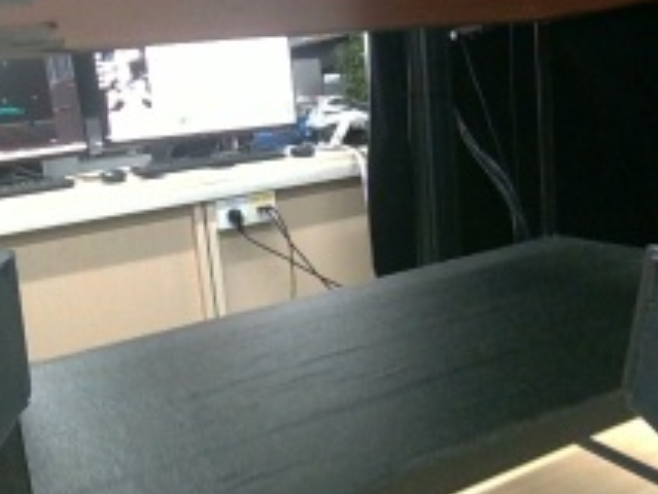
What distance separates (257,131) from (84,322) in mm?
842

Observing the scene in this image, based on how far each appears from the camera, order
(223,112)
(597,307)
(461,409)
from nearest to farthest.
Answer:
1. (461,409)
2. (597,307)
3. (223,112)

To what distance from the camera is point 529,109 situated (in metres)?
1.307

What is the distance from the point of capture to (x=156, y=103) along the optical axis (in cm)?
176.5

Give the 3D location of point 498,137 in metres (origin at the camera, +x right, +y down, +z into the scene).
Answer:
(0.336, -0.220, 1.370)

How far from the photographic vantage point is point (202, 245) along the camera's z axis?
139.7 centimetres

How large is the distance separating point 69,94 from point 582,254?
160.2 cm

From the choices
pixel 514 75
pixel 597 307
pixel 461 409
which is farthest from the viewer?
pixel 514 75

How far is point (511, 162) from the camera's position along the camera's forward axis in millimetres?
1360

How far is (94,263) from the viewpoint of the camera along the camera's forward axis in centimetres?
129.8

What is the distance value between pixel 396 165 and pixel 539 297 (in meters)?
1.294

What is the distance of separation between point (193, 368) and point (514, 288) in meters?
0.150

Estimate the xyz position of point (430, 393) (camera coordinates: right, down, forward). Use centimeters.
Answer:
(3.1, 4.5, 21.1)

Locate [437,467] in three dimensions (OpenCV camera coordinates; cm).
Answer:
(2.7, 5.6, 17.5)

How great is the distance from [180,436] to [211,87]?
1.746 m

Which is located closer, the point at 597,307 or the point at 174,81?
the point at 597,307

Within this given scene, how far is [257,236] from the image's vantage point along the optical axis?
146.6cm

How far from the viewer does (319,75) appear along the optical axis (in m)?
4.660

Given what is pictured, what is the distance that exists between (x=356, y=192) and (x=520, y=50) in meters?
0.483

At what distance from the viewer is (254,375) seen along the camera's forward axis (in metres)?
0.236

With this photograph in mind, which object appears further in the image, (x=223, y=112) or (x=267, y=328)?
(x=223, y=112)

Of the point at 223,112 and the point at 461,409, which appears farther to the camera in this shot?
the point at 223,112

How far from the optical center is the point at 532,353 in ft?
0.776
